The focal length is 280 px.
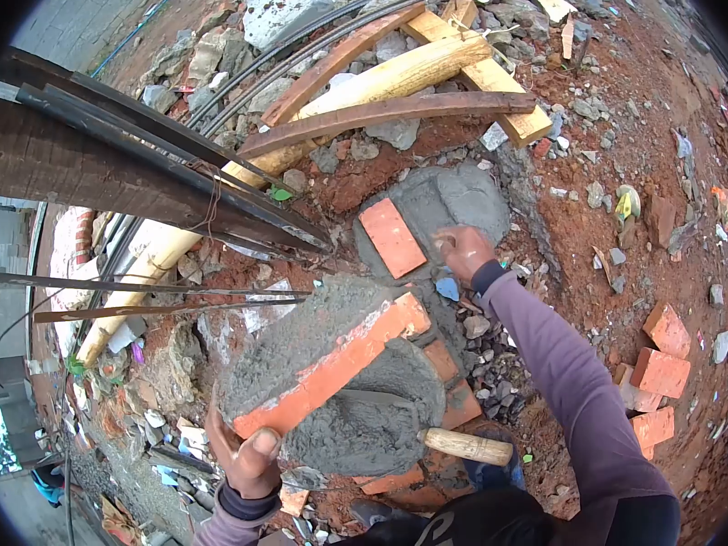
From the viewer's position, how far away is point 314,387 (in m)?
0.186

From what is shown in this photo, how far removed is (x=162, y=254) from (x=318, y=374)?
0.441 m

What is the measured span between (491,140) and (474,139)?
1.53 inches

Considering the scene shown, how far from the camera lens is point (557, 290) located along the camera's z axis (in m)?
0.487

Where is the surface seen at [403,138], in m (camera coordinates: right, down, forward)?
(0.072, -0.249, 0.473)

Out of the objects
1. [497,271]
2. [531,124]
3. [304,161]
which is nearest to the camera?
[531,124]

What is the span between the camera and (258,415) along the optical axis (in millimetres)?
166

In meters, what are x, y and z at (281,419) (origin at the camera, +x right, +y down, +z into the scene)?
(-0.059, 0.104, 0.174)

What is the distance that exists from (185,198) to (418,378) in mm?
333

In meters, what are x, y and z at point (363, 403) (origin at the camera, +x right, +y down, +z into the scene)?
(-0.001, 0.199, 0.395)

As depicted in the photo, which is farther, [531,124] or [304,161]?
[304,161]

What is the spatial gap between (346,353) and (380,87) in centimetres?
35.1

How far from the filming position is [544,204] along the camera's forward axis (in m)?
0.448

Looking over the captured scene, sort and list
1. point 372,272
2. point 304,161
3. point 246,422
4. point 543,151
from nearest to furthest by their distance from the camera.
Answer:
point 246,422
point 543,151
point 304,161
point 372,272

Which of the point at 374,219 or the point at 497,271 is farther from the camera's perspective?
the point at 374,219

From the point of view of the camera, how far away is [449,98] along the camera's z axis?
0.298m

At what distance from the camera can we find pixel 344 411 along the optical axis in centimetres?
39.0

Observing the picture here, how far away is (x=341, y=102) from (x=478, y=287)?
12.99 inches

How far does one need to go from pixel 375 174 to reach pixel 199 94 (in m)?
0.547

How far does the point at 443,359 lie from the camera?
0.485 metres

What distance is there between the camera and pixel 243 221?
0.253 m

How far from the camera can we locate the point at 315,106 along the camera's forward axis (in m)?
0.346
